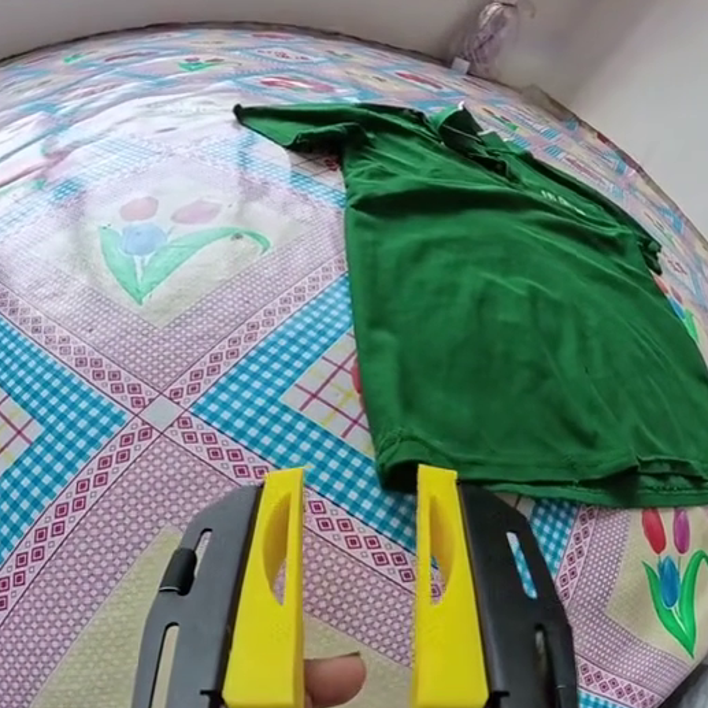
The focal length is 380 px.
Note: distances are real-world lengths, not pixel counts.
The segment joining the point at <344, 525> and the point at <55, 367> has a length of 0.207 metres.
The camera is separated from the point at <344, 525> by 0.188 metres.
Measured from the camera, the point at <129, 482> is 0.175 metres away.
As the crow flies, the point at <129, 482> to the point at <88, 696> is 0.112 metres.
